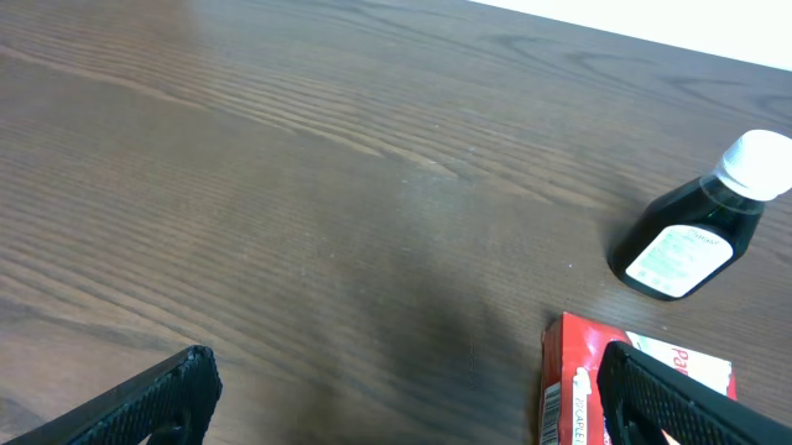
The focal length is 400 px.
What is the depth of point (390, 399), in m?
0.20
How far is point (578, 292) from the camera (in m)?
0.26
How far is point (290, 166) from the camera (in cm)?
30.5
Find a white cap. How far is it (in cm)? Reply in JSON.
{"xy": [755, 167], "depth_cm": 18.8}
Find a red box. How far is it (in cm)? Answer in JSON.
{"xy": [576, 340], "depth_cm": 20.4}
